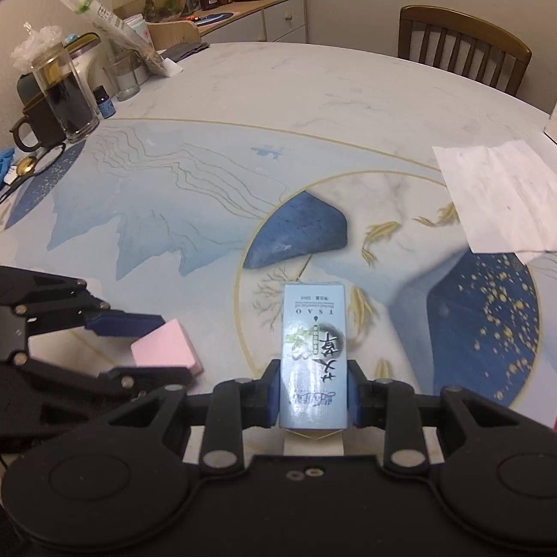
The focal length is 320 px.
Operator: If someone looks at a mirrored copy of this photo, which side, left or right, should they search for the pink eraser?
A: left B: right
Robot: B
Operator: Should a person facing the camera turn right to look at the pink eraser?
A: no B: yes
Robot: B
